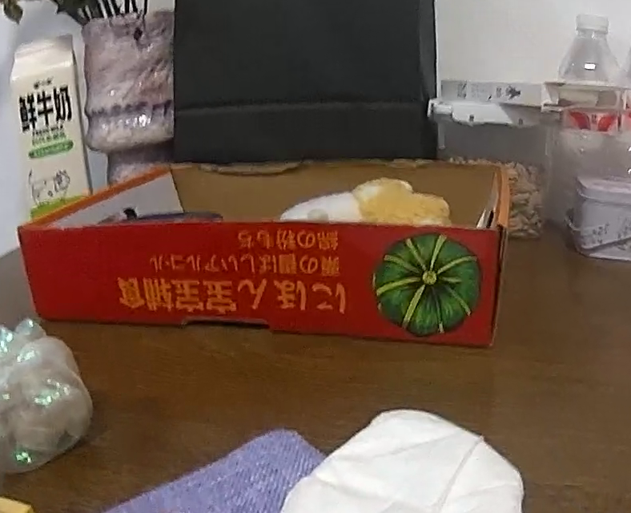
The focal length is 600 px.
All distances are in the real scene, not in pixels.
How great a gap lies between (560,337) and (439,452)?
0.162 meters

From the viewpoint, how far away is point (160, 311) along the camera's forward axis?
0.374 metres

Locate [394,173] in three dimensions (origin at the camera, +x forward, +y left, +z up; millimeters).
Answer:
(528, -69, 75)

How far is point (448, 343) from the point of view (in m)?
0.327

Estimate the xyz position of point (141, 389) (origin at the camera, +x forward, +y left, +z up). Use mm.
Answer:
(302, 94, -67)

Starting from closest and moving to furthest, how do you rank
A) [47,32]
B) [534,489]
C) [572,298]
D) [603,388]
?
[534,489]
[603,388]
[572,298]
[47,32]

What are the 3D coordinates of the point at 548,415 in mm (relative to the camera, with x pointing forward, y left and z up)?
(253, -107, -71)

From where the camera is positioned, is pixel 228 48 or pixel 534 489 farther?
pixel 228 48

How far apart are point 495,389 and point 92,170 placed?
1.900 feet

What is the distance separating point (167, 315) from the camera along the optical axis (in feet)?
1.227

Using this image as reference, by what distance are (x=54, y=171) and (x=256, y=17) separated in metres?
0.267

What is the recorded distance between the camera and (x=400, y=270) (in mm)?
319

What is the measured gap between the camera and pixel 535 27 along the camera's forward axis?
0.564m

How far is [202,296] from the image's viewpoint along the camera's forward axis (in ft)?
1.185

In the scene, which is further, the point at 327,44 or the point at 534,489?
the point at 327,44

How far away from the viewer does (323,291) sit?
33.7 cm

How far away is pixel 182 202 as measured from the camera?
23.58 inches

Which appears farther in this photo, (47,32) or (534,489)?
(47,32)

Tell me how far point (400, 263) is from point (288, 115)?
284 mm

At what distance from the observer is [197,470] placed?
0.233m

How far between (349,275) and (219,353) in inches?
3.41

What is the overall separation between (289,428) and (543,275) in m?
0.265

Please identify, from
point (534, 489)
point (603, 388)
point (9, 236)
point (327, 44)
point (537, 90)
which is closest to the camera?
point (534, 489)
